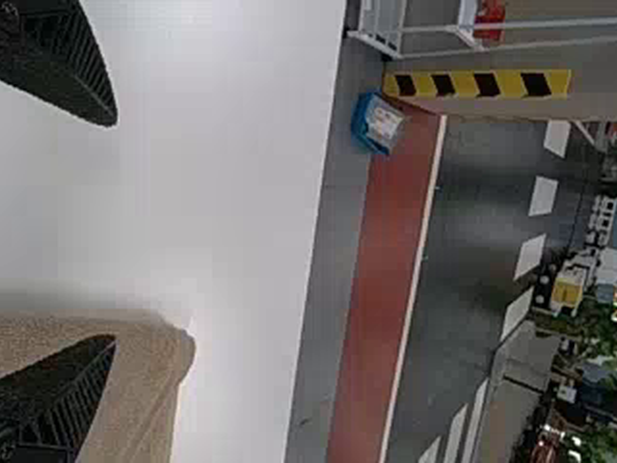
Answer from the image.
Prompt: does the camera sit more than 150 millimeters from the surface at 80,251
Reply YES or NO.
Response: YES

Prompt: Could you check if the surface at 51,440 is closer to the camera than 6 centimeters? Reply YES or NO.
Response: NO

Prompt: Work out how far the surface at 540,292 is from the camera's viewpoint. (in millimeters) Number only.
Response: 7991

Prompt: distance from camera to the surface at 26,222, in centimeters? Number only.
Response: 24.8

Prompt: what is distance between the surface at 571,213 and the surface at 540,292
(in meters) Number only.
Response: 2.483

